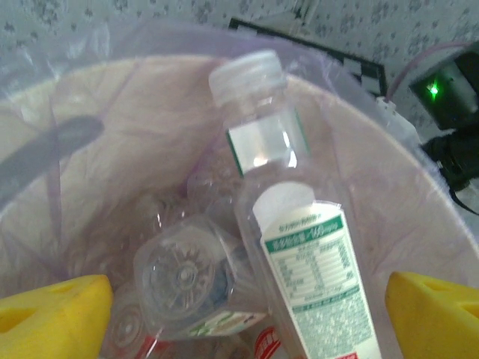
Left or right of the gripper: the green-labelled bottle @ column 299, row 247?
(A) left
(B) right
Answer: B
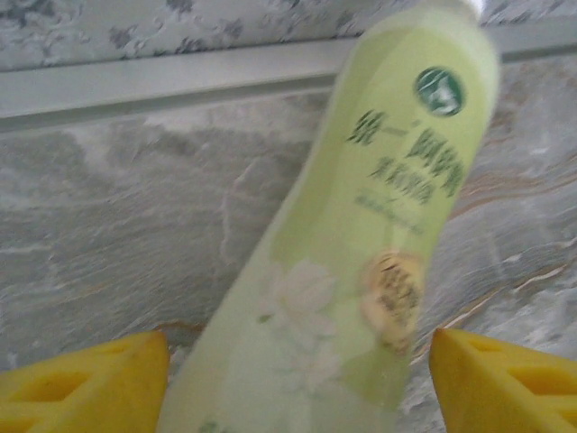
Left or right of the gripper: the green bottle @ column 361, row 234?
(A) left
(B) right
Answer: B
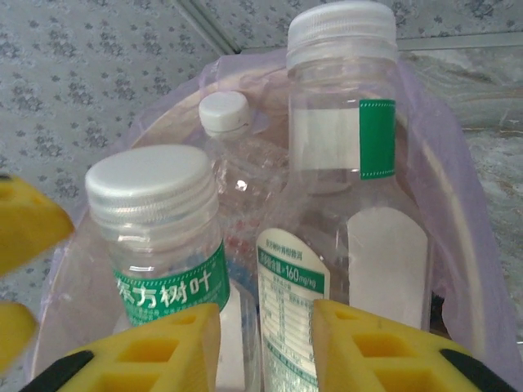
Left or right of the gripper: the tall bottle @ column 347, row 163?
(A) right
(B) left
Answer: A
